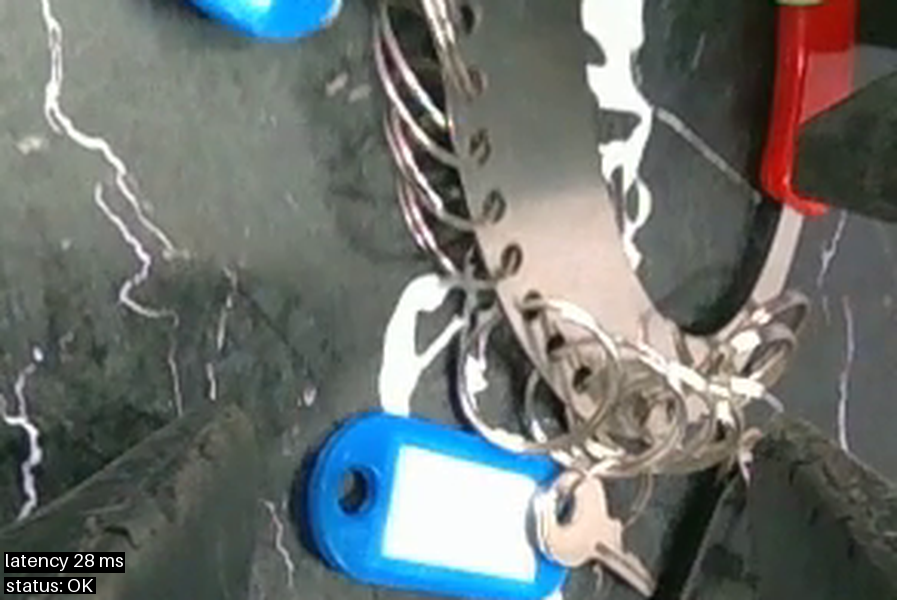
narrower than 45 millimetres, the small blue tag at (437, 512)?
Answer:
yes
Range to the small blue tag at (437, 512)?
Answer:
177 millimetres
